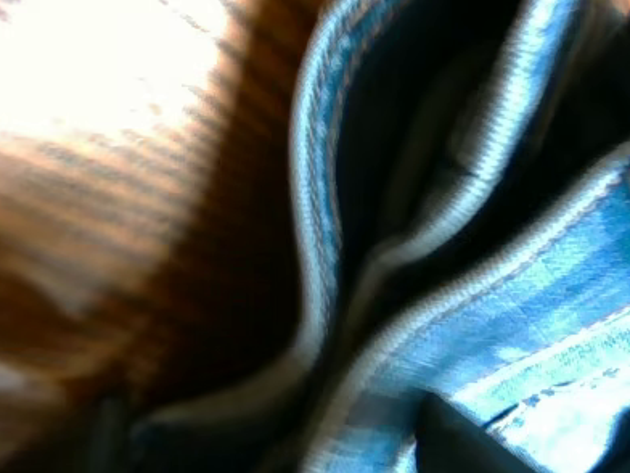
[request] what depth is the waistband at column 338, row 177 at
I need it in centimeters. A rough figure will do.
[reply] 9 cm
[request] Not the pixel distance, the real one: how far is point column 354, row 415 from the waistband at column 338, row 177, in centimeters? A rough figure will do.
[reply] 4 cm
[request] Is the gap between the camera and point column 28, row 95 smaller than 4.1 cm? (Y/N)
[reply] N
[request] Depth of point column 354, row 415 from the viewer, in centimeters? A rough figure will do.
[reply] 8 cm
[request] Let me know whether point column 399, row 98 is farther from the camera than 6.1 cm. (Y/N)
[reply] Y
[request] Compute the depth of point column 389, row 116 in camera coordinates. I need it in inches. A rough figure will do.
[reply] 4 in
